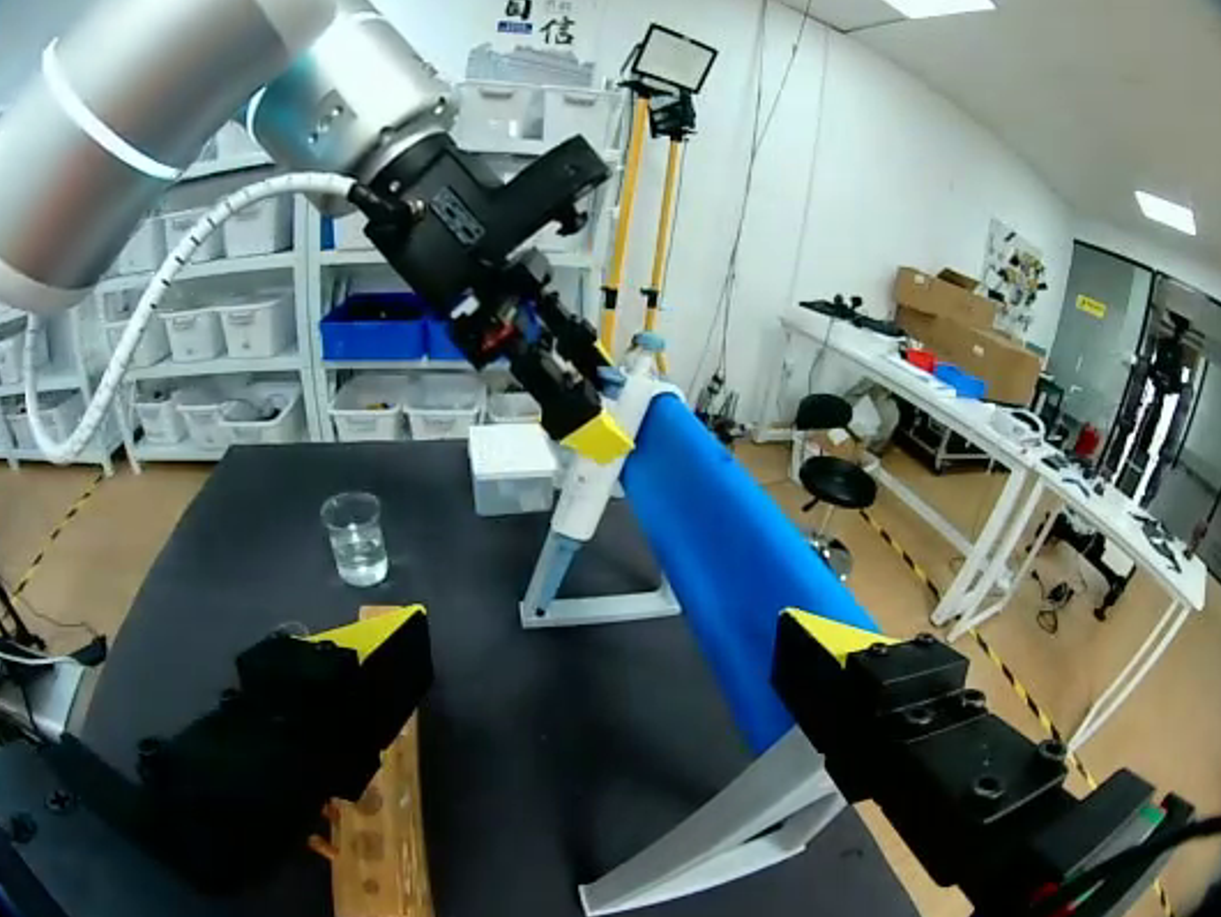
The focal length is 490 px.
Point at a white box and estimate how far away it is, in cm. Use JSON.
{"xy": [512, 464], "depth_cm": 59.8}
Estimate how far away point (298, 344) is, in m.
1.614
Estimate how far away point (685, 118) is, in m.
1.561
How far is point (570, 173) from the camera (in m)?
0.202
